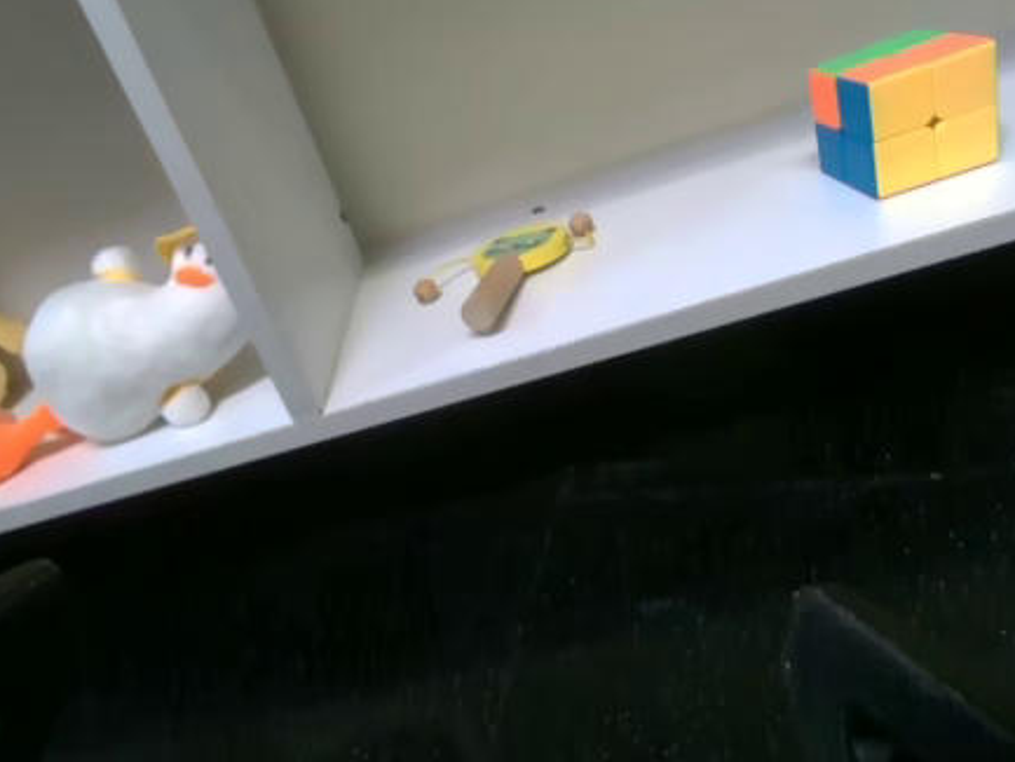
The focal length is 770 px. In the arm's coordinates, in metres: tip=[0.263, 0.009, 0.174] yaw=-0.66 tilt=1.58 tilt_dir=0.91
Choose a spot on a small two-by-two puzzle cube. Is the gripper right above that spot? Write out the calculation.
Small two-by-two puzzle cube: pixel (908, 92)
Where the gripper would land: below the image
Gap right in the image ≈ 0.176 m
Gap up in the image ≈ 0.243 m
Image right, in the arm's axes = (cos(yaw), sin(yaw)) = (cos(-0.66), sin(-0.66)) = (0.790, -0.613)
Image up, in the arm's axes = (-sin(yaw), cos(yaw)) = (0.613, 0.790)
Move = gap right · image right + gap up · image up = 0.176 · (0.790, -0.613) + 0.243 · (0.613, 0.790) = (0.288, 0.084) m
New position = tip + move = (0.263, 0.009) + (0.288, 0.084) = (0.551, 0.093) m
Distance to move = √(0.288² + 0.084²) = 0.300 m
Lined up (within 0.02 m)? 0.300 ≥ 0.02, so no
